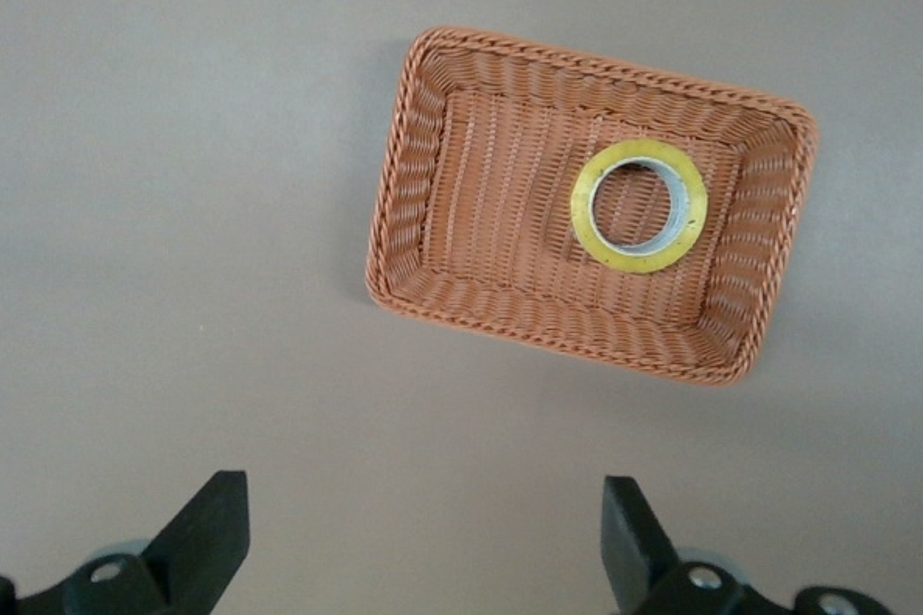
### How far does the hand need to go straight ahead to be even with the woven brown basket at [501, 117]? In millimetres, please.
408 millimetres in the pointing direction.

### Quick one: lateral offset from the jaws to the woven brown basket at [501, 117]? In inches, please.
It's 1.7 inches right.

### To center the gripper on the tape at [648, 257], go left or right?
Right, I think.

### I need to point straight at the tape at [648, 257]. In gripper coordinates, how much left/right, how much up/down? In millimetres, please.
Move 170 millimetres right and 51 millimetres up.

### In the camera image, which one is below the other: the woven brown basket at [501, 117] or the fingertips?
The fingertips appear below the woven brown basket at [501, 117] in the camera image.

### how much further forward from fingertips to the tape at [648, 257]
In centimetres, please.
It's 36.5 centimetres.

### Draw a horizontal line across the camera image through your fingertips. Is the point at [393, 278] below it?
No.

